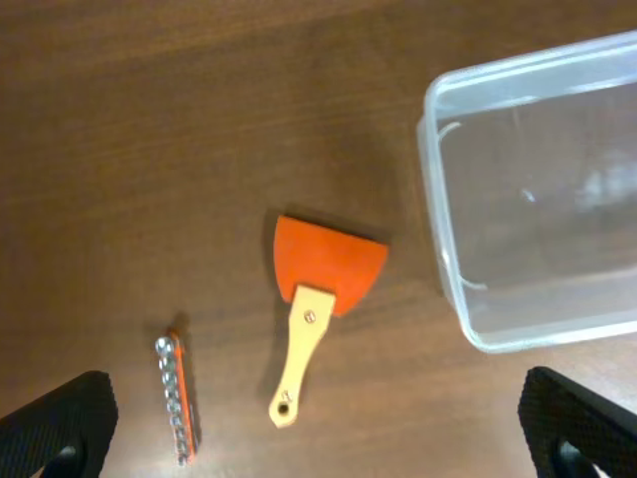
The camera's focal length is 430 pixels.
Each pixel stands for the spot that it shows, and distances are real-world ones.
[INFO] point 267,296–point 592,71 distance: 0.328 m.
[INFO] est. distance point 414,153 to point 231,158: 0.162 m.
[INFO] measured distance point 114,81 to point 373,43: 0.233 m.
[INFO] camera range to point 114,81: 0.386 m.
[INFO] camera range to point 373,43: 0.371 m.
